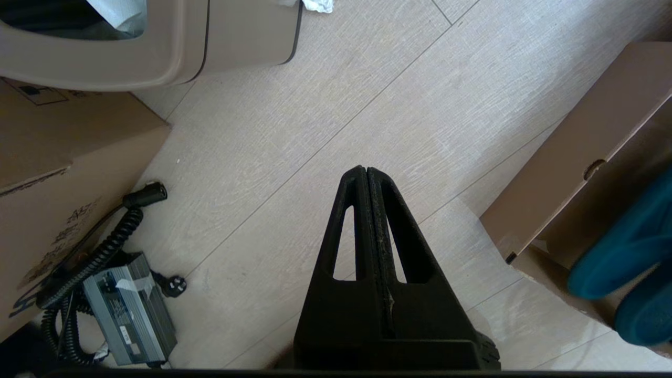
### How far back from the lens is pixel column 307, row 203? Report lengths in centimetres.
Around 58.9 cm

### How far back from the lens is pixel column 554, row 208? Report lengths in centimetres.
Around 41.1 cm

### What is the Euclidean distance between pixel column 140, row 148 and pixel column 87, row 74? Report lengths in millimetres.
Around 322 mm

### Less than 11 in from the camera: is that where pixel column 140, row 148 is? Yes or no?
No

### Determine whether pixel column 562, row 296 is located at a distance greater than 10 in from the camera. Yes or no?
Yes

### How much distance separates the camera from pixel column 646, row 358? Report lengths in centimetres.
Around 62.9 cm

